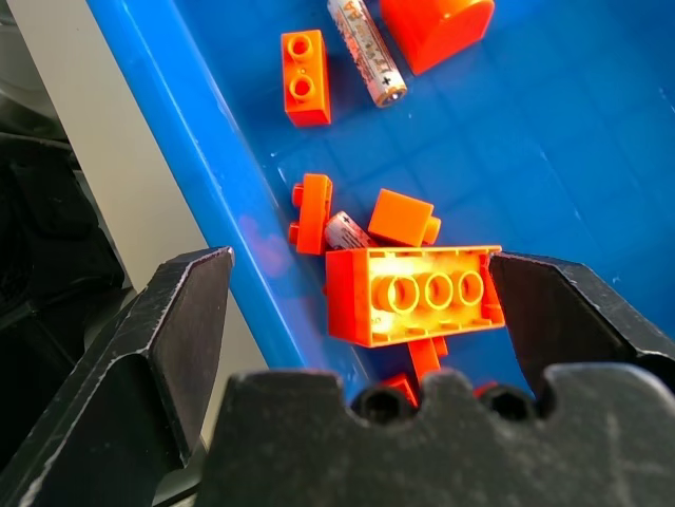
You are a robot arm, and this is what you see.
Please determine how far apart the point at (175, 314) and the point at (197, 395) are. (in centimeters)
1.9 centimeters
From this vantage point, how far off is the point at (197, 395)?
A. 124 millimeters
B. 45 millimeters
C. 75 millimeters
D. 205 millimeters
C
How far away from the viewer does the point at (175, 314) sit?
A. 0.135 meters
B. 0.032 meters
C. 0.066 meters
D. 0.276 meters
C
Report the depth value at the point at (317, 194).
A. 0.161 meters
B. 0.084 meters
A
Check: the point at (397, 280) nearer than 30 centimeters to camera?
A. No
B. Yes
B
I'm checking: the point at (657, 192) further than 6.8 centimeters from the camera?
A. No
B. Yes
B
